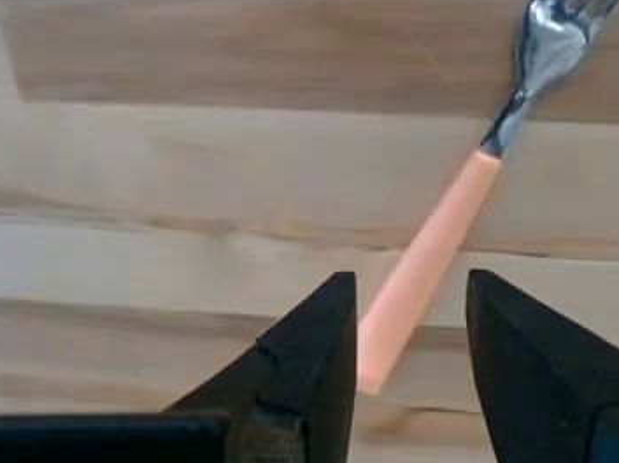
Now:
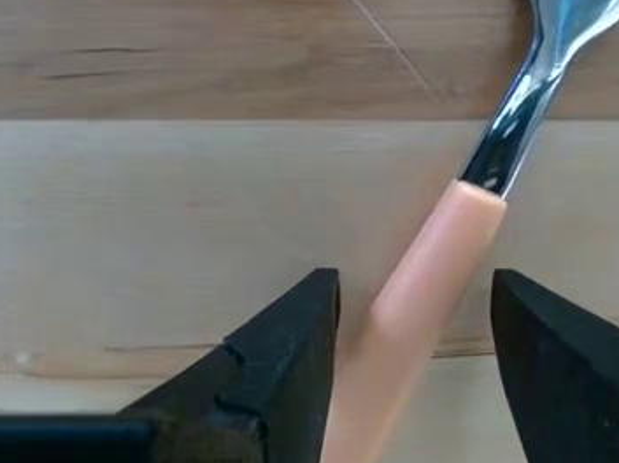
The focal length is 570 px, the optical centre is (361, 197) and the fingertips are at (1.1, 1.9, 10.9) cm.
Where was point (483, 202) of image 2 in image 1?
[489, 162]
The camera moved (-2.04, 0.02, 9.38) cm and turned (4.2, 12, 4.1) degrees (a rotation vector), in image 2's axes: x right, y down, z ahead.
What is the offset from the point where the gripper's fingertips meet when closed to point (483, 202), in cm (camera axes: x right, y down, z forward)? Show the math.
Match in image 1: (489, 162)
Lens distortion: small
Corrected for the turn = (489, 162) rotated by (-4.2, -12, -4.1) degrees = (366, 200)
Disparity in x = 366 − 483 = -117 px
Pixels from centre = 366 − 361 = 5 px
Depth = (focal length × move right − pixels from centre × move ahead) ÷ disparity = (570 × (-2.04) − 5 × 9.38) ÷ (-117) = (-1162.8 − 46.9) ÷ (-117) = -1209.7 ÷ (-117) = 10.3 cm
Right of the camera = (x − centre x) × depth ÷ focal length = (483 − 361) × 10.3 ÷ 570 = 2.2 cm
Down from the camera = (y − centre y) × depth ÷ focal length = (202 − 197) × 10.3 ÷ 570 = 0.1 cm
From the fingertips = (right, down, depth) − fingertips = (2.2, 0.1, 10.3) − (1.1, 1.9, 10.9) = (1.1, -1.8, -0.6) cm
Would the fingertips close on that exact spot? no
